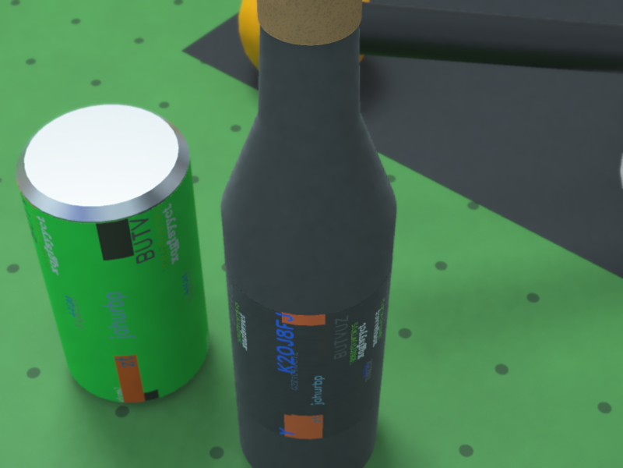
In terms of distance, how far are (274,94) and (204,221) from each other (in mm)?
243

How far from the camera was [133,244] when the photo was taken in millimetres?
384

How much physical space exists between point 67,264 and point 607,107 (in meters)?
0.352

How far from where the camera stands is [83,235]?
1.237ft

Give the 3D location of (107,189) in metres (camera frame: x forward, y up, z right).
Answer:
(0.377, 0.016, -0.075)

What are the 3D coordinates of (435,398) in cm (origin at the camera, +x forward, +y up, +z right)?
(46.1, -7.4, 5.6)

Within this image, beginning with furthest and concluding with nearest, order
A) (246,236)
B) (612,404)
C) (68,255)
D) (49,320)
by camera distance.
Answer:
(49,320) > (612,404) > (68,255) > (246,236)

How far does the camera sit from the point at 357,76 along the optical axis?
1.002 feet

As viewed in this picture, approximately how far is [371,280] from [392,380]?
5.23 inches

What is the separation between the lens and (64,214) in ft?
1.223

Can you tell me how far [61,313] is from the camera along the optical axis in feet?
1.385

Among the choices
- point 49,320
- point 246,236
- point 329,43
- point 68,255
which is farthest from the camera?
point 49,320

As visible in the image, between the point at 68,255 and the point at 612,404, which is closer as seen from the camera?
the point at 68,255

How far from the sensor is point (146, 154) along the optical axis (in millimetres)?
391

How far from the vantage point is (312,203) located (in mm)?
319

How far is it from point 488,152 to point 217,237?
162 millimetres

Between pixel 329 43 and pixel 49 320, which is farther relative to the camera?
pixel 49 320

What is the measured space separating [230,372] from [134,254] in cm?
10.4

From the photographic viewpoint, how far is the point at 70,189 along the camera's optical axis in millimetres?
377

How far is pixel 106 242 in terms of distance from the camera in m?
0.380

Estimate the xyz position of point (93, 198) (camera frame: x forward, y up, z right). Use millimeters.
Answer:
(374, 13, -79)

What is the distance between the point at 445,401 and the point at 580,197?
156 millimetres
